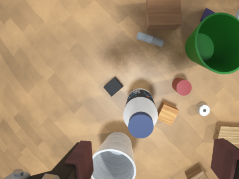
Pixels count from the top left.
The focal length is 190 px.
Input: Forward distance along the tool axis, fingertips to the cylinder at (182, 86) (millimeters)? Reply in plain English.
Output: Looking down the gripper's axis, the fingertips are behind the cylinder at (182, 86) by 212 millimeters.
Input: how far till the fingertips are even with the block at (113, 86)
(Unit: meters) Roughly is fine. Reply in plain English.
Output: Along the tool axis, the block at (113, 86) sits beyond the tool tip by 0.24 meters.
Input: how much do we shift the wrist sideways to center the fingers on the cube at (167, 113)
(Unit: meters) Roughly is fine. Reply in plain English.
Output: To be in line with the cube at (167, 113), the fingertips should slide 0.05 meters right.
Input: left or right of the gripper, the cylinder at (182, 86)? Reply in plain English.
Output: Compared with the jaws, the cylinder at (182, 86) is off to the right.
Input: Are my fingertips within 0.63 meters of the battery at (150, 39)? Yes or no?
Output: yes
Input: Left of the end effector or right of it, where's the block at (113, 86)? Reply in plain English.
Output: From the hand's current position, the block at (113, 86) is to the left.
